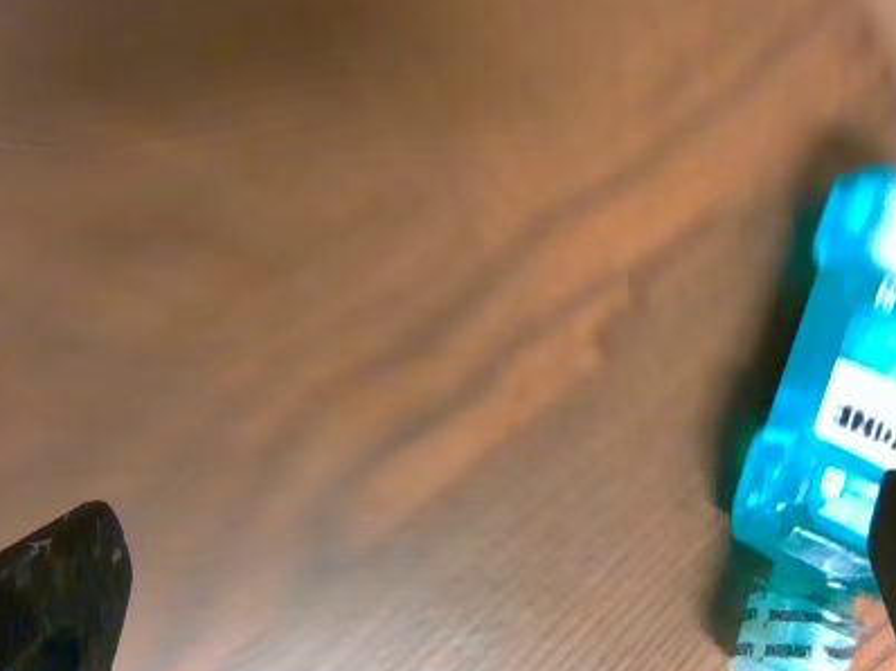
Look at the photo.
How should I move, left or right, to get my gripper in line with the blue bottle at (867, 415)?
right
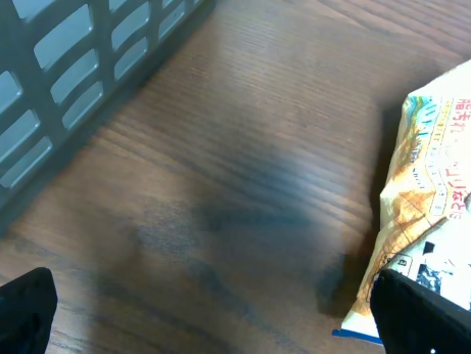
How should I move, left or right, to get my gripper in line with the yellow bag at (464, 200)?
right
